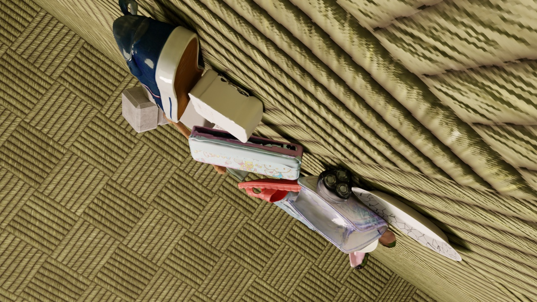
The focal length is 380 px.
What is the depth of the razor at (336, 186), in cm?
65.7
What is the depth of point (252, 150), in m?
0.686
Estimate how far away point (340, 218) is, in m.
0.678
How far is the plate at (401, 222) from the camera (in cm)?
60.5
